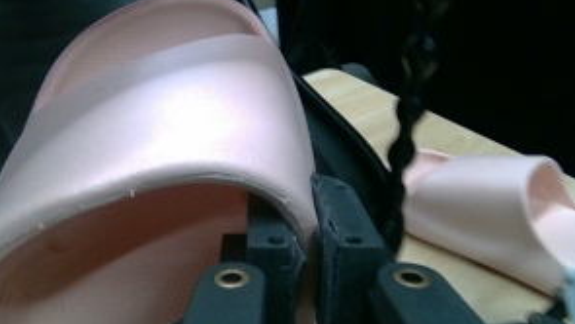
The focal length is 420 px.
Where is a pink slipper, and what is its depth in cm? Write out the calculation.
Position in the image: (490, 207)
Opposite edges: (507, 273), (554, 164)
Size in pixels = √((554 - 507)² + (273 - 164)²) = 119 px
Real size ≈ 9.5 cm
Distance = focal length × real size / size in pixels = 420 × 9.5 / 119 = 33.5 cm
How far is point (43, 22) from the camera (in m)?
0.28
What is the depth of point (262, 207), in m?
0.09
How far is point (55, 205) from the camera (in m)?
0.09
